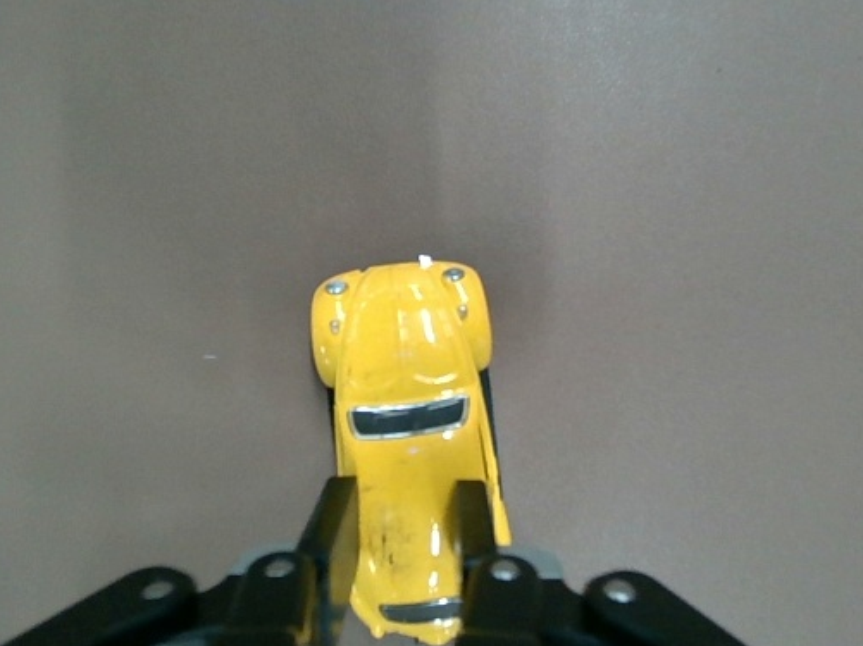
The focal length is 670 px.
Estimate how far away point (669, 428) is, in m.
0.186
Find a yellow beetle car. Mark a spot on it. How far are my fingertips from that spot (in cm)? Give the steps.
Where the fingertips would meet: pixel (413, 519), depth ~ 16.4 cm
Yellow beetle car: pixel (402, 329), depth ~ 15.3 cm
Forward = object depth - fingertip depth = 15.3 - 16.4 = -1.1 cm
Right of the fingertips ~ -0.2 cm
Down from the fingertips ~ -4.8 cm
Distance = sqrt(forward**2 + right**2 + down**2) = sqrt((-1.1)**2 + (-0.2)**2 + (-4.8)**2) = 4.9 cm
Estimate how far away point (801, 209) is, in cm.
18.5
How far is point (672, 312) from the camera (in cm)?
18.6
